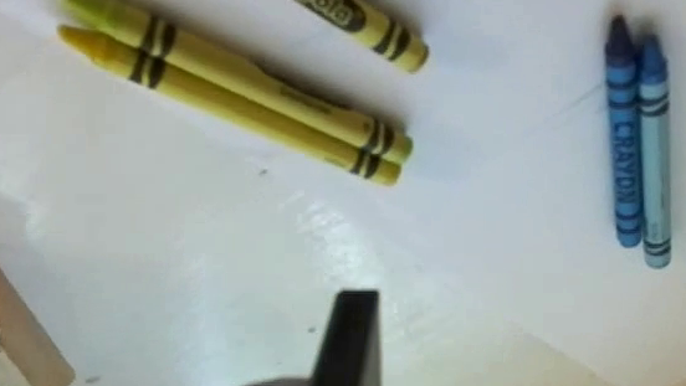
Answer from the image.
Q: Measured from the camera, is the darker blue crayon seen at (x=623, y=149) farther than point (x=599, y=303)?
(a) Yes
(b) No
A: (b)
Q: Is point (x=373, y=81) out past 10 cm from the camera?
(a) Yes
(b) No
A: (a)
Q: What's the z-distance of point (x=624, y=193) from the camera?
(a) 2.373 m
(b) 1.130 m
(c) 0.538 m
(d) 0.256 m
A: (d)
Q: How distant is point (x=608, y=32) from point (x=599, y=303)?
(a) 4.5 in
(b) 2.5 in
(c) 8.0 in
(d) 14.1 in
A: (a)
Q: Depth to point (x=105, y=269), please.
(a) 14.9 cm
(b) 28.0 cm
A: (b)
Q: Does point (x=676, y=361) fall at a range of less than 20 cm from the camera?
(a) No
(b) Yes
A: (a)
